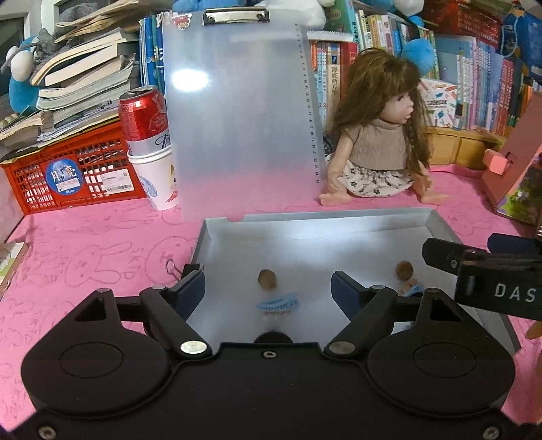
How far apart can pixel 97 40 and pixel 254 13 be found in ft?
0.796

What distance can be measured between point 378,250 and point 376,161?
16.0 cm

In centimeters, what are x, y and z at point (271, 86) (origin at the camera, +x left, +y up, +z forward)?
(-0.3, 18.8, 34.4)

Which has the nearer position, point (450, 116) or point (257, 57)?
point (257, 57)

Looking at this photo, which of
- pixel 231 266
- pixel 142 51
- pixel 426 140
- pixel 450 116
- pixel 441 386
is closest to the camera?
pixel 441 386

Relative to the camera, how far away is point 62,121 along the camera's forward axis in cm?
29.4

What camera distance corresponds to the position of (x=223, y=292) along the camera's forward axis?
240 mm

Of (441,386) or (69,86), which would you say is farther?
(69,86)

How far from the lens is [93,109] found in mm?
294

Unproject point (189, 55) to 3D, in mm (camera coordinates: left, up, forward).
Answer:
(116, 229, 302)

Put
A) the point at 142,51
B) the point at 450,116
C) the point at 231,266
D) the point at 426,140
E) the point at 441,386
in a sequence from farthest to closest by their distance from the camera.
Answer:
the point at 450,116
the point at 426,140
the point at 142,51
the point at 231,266
the point at 441,386

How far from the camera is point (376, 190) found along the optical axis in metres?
0.366

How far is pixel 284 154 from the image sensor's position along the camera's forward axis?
0.367 metres

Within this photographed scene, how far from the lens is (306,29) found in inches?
12.72

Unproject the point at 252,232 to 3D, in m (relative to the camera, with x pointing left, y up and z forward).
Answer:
(0.020, -0.023, 0.299)

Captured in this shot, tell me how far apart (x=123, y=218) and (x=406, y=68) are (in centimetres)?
48.1

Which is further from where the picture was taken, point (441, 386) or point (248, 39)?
point (248, 39)

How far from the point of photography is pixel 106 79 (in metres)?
0.280

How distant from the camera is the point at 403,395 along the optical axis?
0.125ft

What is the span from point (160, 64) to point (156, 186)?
7.37 inches

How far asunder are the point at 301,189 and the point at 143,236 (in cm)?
23.9

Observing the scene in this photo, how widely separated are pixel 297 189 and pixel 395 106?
190 mm

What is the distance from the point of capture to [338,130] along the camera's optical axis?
37.1 centimetres
